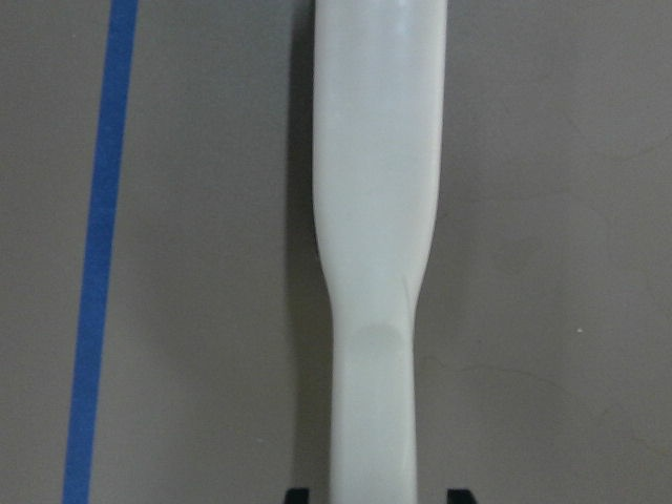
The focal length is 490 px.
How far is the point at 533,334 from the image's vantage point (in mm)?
204

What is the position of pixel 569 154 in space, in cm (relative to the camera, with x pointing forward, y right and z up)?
(20.4, 9.7, 4.0)

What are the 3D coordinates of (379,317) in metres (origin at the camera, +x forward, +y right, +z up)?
(0.157, 0.014, -0.022)

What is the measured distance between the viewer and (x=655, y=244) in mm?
208

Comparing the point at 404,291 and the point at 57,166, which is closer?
the point at 404,291

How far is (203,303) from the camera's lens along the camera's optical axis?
0.632ft

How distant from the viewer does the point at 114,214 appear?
189 millimetres

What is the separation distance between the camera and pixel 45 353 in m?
0.188

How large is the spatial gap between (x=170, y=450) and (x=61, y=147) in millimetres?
126

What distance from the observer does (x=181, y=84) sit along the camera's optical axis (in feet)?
0.623

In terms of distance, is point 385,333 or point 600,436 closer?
point 385,333

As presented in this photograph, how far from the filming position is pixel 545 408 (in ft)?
0.674

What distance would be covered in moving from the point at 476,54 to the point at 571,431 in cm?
16.4

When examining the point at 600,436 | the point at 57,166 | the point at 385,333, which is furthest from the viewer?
the point at 600,436

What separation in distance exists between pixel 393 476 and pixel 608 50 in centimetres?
18.9

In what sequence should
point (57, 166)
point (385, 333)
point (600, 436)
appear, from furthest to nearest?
point (600, 436), point (57, 166), point (385, 333)

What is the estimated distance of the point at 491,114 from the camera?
200 mm

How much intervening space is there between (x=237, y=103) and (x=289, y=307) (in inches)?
3.28

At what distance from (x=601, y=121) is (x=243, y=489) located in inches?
8.36

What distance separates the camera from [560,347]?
0.674 ft

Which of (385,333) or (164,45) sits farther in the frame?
(164,45)

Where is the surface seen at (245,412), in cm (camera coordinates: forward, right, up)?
(19.5, -3.7, -6.5)

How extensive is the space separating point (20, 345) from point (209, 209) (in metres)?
0.090
